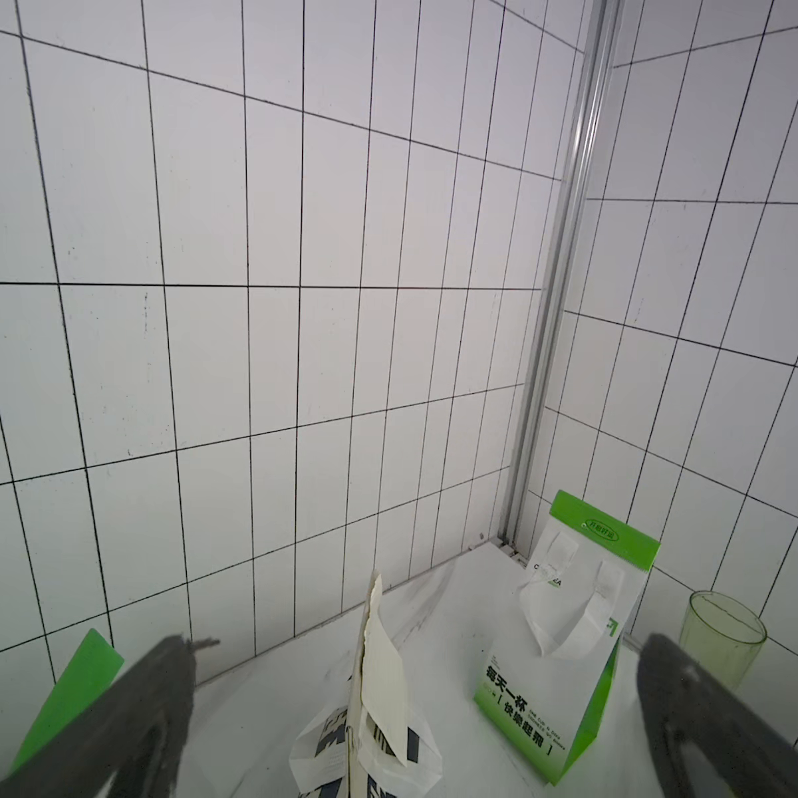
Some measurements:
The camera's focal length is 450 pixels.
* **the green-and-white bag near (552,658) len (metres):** 0.266
